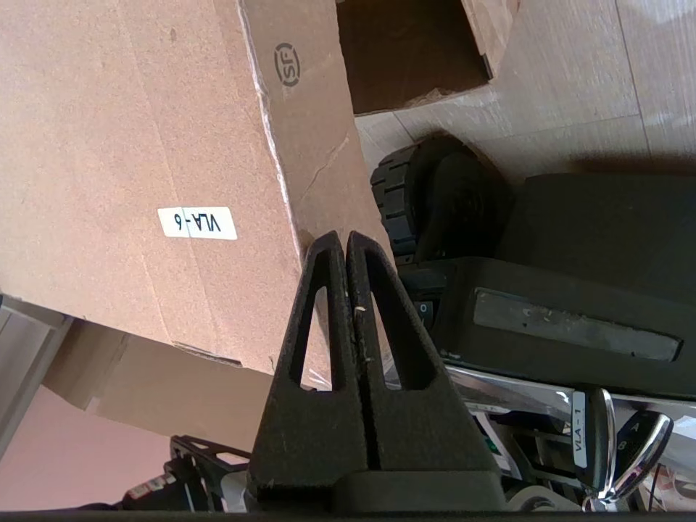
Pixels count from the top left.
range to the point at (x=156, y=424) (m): 0.927
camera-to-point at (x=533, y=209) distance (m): 0.420
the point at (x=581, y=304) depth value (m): 0.318
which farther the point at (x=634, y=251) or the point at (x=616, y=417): point at (x=634, y=251)
